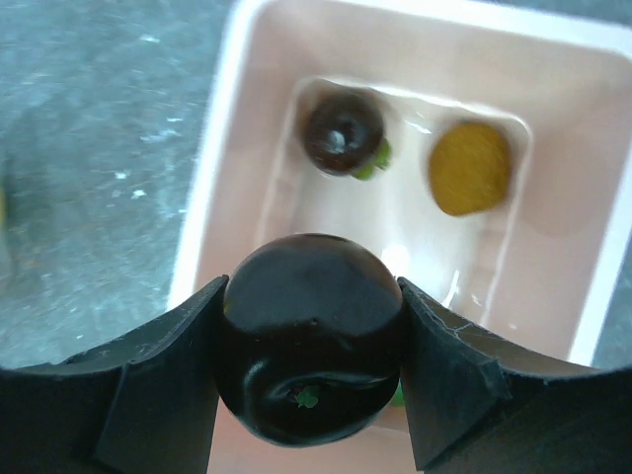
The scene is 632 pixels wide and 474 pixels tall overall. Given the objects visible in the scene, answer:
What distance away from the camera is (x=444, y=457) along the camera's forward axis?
8.7cm

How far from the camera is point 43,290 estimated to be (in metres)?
0.378

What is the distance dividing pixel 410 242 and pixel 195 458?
26.5 cm

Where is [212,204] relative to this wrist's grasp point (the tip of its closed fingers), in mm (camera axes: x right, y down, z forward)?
(-54, -35, 58)

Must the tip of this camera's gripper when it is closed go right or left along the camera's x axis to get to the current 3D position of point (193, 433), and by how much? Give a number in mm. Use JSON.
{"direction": "left", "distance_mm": 30}

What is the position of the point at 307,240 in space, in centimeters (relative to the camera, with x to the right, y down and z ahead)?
(-0.3, 0.1, 12.4)

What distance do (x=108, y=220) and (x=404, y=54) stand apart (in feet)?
0.986

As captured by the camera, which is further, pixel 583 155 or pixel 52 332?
pixel 52 332

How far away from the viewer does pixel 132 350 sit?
80 mm

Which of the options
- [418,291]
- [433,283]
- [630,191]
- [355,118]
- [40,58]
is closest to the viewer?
[418,291]

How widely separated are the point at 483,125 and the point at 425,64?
7.6 cm

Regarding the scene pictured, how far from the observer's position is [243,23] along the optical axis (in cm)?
19.5

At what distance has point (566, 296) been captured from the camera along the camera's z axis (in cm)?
21.2

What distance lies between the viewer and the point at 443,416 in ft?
0.286

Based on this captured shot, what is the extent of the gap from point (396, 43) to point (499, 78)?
67 mm

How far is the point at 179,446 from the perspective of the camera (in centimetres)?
8.9

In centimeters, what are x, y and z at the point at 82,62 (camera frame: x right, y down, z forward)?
(-22.0, -16.6, 36.0)

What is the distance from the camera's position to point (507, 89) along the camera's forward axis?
9.55 inches

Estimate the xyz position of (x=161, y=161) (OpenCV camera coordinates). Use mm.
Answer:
(-143, -71, 356)

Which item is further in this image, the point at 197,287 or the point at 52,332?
the point at 52,332

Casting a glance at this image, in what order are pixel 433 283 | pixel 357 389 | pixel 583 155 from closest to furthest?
1. pixel 357 389
2. pixel 583 155
3. pixel 433 283

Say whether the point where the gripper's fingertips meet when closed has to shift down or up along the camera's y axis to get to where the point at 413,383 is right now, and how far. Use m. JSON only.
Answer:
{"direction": "down", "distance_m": 0.026}

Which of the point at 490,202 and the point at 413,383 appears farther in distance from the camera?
the point at 490,202

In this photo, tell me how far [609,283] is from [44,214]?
0.453m

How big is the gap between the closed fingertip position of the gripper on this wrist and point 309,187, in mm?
202

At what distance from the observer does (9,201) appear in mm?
376

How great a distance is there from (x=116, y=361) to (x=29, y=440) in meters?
0.023
